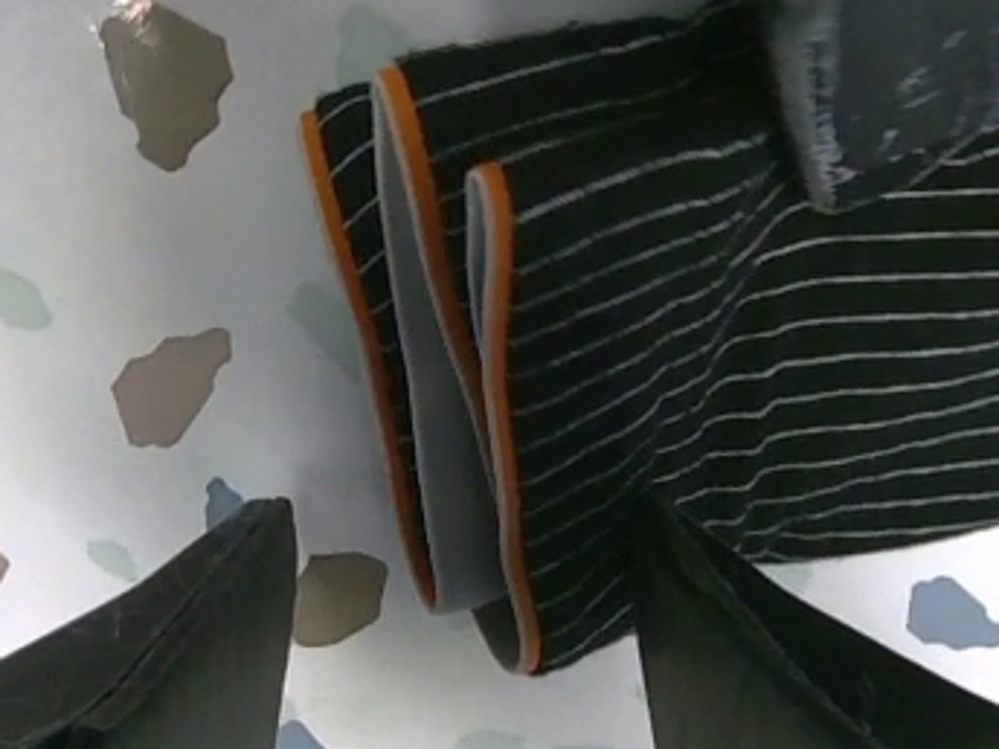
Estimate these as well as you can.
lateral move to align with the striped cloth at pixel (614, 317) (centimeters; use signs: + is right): 1.7
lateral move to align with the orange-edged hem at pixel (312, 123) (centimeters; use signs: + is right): -1.7
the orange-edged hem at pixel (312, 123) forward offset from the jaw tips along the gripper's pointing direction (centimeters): 2.7
